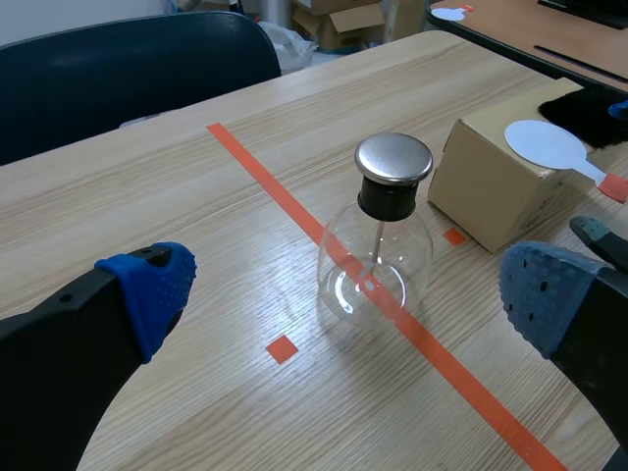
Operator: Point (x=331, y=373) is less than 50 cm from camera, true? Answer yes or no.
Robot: Yes
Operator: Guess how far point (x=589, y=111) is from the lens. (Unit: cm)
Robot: Point (x=589, y=111) sits about 36.7 cm away.
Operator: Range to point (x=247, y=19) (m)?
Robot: It's roughly 0.612 m from the lens.
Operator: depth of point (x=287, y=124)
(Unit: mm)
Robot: It's 517 mm away.
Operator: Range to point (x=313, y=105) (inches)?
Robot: Around 21.6 in.
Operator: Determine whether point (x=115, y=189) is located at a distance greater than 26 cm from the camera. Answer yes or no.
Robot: Yes
